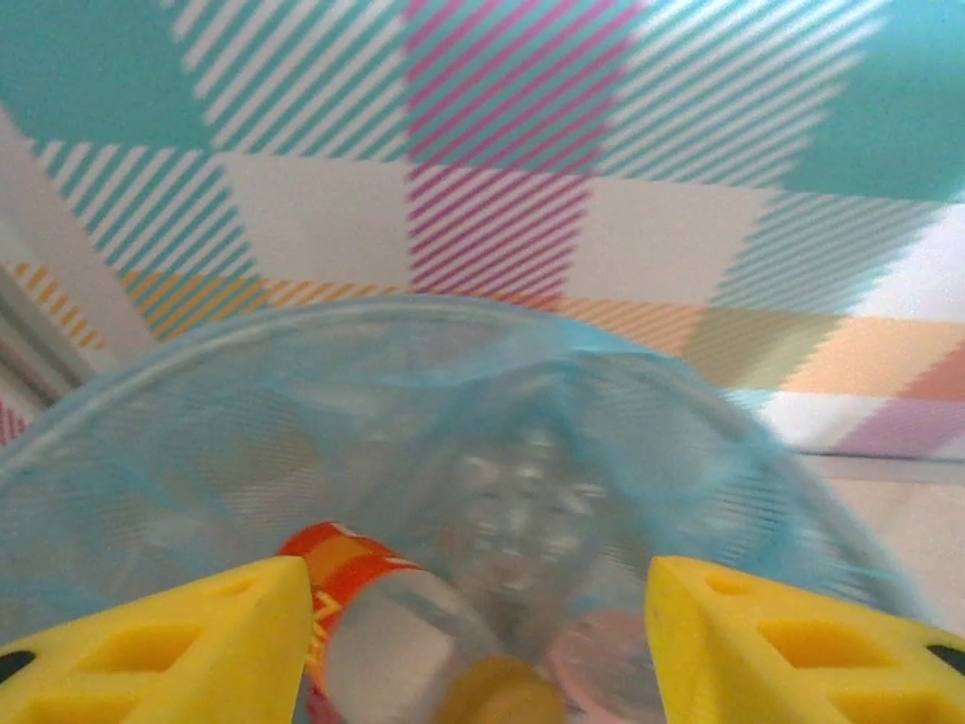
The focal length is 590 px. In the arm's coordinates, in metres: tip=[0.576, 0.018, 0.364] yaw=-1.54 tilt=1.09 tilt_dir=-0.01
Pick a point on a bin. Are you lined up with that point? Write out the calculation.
Bin: at (181, 453)
Spot straight below the gripper: (450, 686)
Gap right in the image ≈ -0.087 m
Gap up in the image ≈ 0.061 m
Image right, in the arm's axes = (cos(yaw), sin(yaw)) = (cos(-1.54), sin(-1.54)) = (0.031, -1.000)
Image up, in the arm's axes = (-sin(yaw), cos(yaw)) = (1.000, 0.031)
Move = gap right × image right + gap up × image up = -0.087 × (0.031, -1.000) + 0.061 × (1.000, 0.031) = (0.058, 0.089) m
New position = tip + move = (0.576, 0.018) + (0.058, 0.089) = (0.634, 0.107) m
Length of the move = √(0.058² + 0.089²) = 0.106 m
Lined up (within 0.02 m)? 0.106 ≥ 0.02, so no
